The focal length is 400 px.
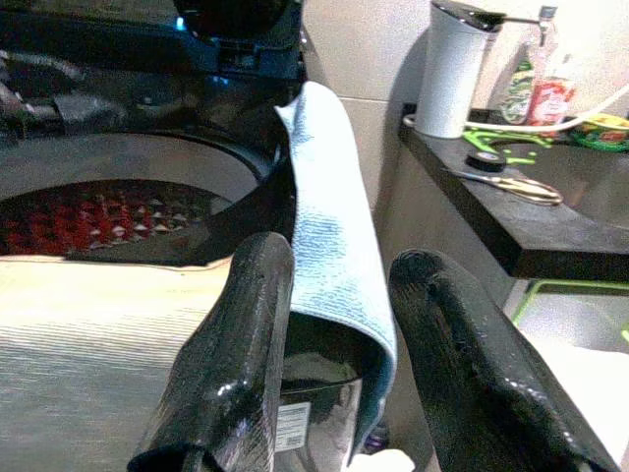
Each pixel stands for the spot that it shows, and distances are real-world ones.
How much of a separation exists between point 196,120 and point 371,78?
0.42 m

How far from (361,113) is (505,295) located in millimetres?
532

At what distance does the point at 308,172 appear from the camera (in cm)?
26.0

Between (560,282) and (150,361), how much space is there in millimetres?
446

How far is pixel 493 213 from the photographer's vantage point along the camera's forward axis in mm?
494

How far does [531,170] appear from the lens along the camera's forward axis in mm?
664

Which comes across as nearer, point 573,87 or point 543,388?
point 543,388

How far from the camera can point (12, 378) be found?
179 millimetres

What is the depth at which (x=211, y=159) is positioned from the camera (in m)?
0.60

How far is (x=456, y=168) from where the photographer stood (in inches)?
24.52

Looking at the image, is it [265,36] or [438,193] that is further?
[438,193]

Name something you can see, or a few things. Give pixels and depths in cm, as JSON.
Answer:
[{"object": "light blue towel", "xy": [329, 197], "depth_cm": 23.7}]

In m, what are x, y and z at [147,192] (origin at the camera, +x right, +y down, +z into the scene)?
(-0.282, -0.064, 0.669)

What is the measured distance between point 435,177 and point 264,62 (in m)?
0.34

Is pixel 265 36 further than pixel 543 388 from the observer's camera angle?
Yes

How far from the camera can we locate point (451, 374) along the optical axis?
0.07m

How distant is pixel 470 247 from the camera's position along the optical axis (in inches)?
21.18

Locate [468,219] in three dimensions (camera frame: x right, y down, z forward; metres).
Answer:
(0.214, -0.014, 0.546)
